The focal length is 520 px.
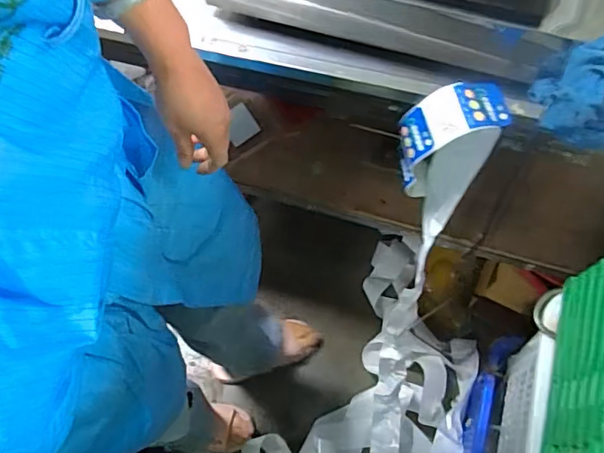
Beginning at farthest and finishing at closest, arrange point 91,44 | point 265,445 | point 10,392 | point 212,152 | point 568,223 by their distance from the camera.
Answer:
point 265,445 > point 568,223 > point 212,152 > point 91,44 > point 10,392

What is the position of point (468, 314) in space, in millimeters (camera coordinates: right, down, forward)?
(395, 209, 1239)

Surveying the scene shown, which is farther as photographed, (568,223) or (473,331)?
(473,331)

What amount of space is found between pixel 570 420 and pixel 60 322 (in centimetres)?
59.0

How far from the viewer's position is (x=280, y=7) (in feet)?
2.513

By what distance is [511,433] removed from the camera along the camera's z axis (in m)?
0.833

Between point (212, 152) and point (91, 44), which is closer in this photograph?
point (91, 44)

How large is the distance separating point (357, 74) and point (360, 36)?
4.56 inches

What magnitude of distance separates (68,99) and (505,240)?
86.0cm

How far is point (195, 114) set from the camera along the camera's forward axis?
502 mm

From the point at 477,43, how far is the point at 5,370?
681 millimetres

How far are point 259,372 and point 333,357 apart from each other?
18.6 centimetres

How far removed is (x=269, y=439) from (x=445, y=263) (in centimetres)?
62.7

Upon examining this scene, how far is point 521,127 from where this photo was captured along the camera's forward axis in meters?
0.625

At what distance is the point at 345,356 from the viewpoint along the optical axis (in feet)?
4.162

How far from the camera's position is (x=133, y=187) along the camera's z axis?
1.516ft

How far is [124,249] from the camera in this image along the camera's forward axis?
44.8 cm

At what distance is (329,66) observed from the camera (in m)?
0.655

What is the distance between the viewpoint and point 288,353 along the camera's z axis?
4.042 feet

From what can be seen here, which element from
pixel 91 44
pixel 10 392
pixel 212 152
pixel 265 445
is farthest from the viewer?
pixel 265 445

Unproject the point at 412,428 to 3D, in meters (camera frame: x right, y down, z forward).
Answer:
(0.249, 0.455, 1.173)

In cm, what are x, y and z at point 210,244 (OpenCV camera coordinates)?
(-12.9, 2.5, 72.3)

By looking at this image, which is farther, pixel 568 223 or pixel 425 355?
pixel 425 355
